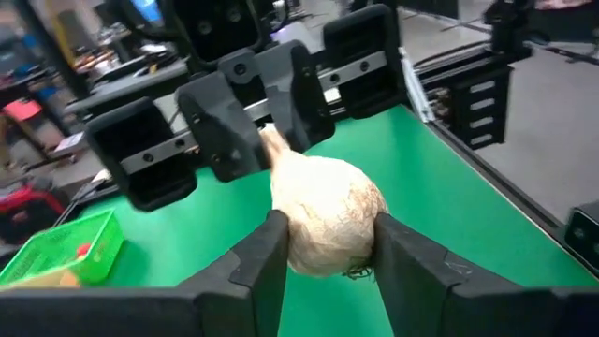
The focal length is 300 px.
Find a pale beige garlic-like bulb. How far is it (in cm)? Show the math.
Pixel: (328, 197)
Edge pixels: (272, 207), (378, 189)
Span in the image = √((378 − 272)² + (207 − 189)²) = 108 px
True span ≈ 4.0 cm
Depth = focal length × true span ÷ span in the image = 300 × 4.0 ÷ 108 = 11.1 cm
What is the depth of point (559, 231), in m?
0.297
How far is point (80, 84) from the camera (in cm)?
91.0
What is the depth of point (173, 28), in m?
0.178
